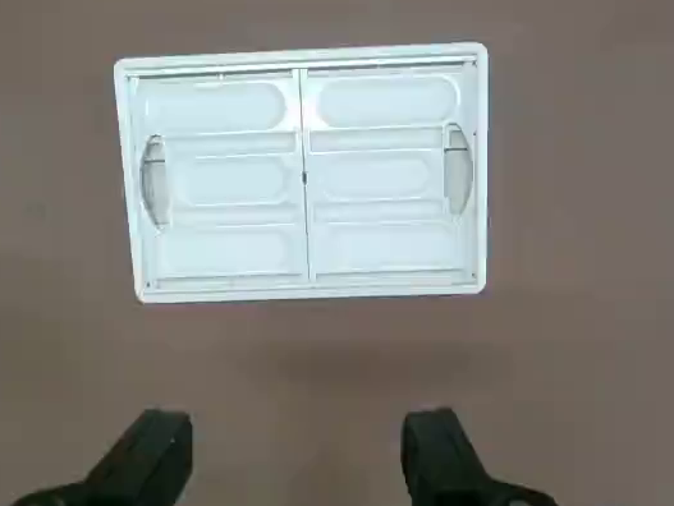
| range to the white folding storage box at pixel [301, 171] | 577mm |
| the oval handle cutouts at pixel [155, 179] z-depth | 589mm |
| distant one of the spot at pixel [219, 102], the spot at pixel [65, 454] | The spot at pixel [65, 454] |
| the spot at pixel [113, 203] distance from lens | 615mm |
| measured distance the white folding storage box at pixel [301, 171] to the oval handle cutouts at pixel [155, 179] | 176mm |
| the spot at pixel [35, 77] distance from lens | 595mm |
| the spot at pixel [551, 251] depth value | 602mm |
